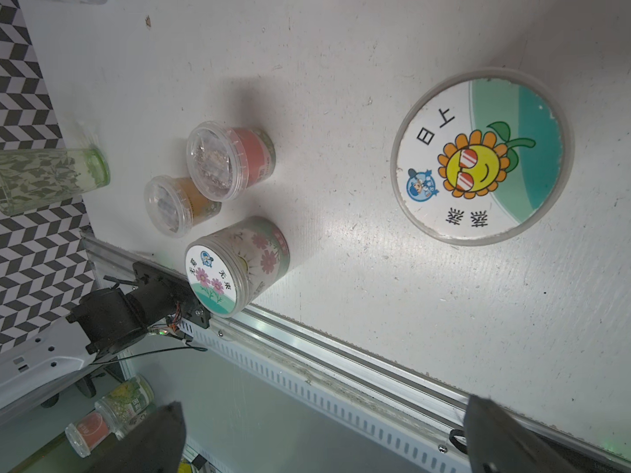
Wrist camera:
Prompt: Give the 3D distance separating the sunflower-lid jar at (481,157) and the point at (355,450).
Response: 400 mm

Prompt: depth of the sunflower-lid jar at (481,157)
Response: 152 mm

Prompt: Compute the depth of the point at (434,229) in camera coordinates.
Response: 173 mm

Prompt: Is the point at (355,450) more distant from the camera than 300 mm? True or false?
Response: true

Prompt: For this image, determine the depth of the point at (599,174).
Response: 198 mm

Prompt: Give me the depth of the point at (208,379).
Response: 541 mm

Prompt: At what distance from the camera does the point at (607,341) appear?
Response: 223 mm

